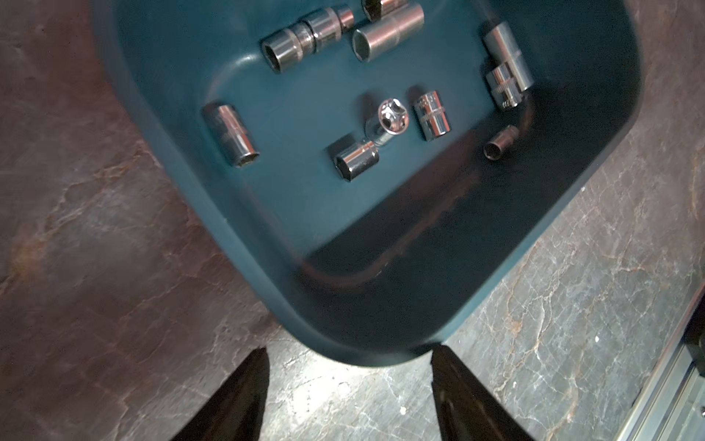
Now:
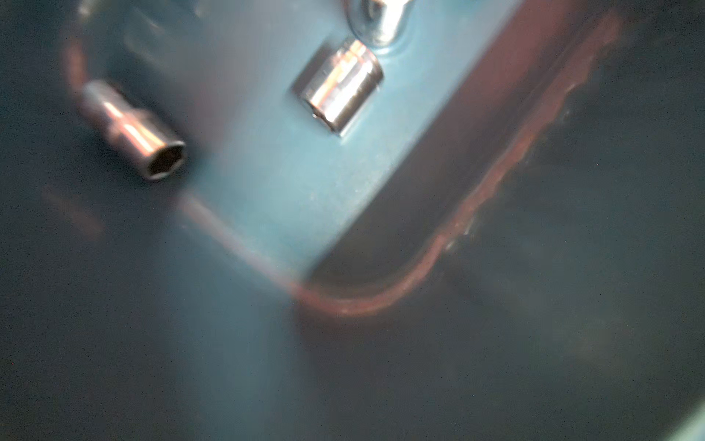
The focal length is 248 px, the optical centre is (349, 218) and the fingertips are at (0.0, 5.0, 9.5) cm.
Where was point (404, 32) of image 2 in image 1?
[387, 144]
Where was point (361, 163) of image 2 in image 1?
[354, 200]
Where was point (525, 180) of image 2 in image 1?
[432, 234]
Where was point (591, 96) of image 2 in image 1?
[463, 203]
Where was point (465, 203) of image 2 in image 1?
[402, 238]
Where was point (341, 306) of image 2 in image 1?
[325, 281]
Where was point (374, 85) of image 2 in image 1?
[373, 163]
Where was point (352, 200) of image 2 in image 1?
[344, 218]
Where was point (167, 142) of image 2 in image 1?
[254, 150]
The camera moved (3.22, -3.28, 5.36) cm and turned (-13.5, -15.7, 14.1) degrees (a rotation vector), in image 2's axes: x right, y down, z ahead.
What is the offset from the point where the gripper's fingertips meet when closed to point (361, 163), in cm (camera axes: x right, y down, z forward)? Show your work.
Same point in image 1: (354, 200)
Lens distortion: small
Without the rotation = (354, 200) rotated by (13.5, 15.7, -14.1) degrees = (413, 128)
Parallax in x = 413 - 361 = 52 px
Pixels from centre = 413 - 349 = 64 px
Depth = (focal length × move right - pixels from centre × move ahead) / parallax = (248 × 3.22 - 64 × 5.36) / 52 = (798.56 - 343.04) / 52 = 455.52 / 52 = 8.8 cm
Right of the camera = (x - centre x) × depth / focal length = (361 - 349) × 8.8 / 248 = 0.4 cm
Down from the camera = (y - centre y) × depth / focal length = (163 - 218) × 8.8 / 248 = -2.0 cm
From the fingertips = (right, down, depth) - fingertips = (0.4, -2.0, 8.8) - (0.0, 5.0, 9.5) = (0.4, -7.0, -0.7) cm
Between the fingers? no
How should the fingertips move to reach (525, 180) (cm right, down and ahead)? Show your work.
Same point in image 1: (432, 234)
Lens distortion: small, but non-square pixels can throw off triangulation
Estimated depth ≈ 8.3 cm
Right of the camera = (x - centre x) × depth / focal length = (525 - 349) × 8.3 / 248 = 5.9 cm
Down from the camera = (y - centre y) × depth / focal length = (180 - 218) × 8.3 / 248 = -1.3 cm
From the fingertips = (right, down, depth) - fingertips = (5.9, -1.3, 8.3) - (0.0, 5.0, 9.5) = (5.9, -6.3, -1.2) cm
Between the fingers? no
